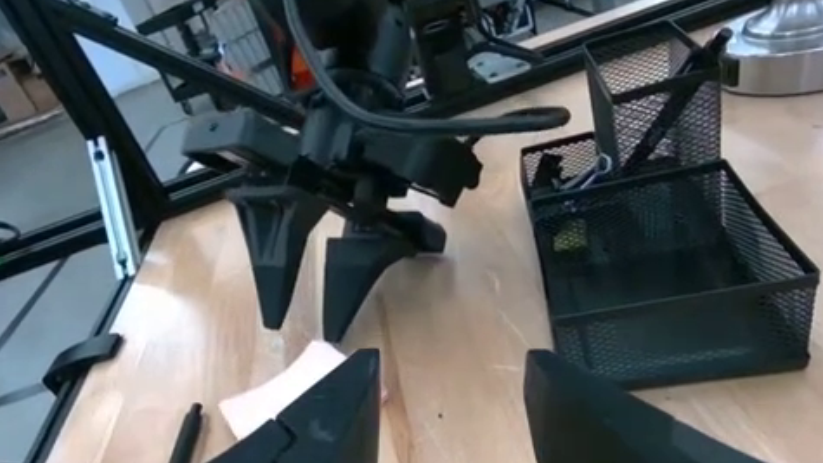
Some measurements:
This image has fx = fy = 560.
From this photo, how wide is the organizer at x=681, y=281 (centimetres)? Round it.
About 13 cm

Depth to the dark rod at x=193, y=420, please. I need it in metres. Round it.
About 0.33 m

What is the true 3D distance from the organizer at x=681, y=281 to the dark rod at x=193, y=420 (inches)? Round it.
About 11 in

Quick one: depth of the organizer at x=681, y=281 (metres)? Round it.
About 0.30 m

